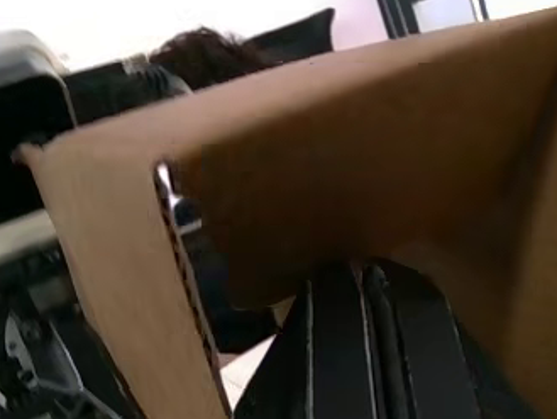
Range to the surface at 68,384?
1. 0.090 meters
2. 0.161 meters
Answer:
2.
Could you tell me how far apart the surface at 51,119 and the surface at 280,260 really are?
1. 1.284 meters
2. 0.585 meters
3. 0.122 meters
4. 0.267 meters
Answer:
3.
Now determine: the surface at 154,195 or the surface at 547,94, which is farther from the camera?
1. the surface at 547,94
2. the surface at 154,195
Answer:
1.
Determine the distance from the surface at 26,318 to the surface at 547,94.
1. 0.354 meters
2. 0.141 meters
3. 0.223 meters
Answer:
2.
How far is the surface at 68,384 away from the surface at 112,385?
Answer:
0.015 meters.
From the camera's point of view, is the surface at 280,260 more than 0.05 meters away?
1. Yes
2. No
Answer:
1.
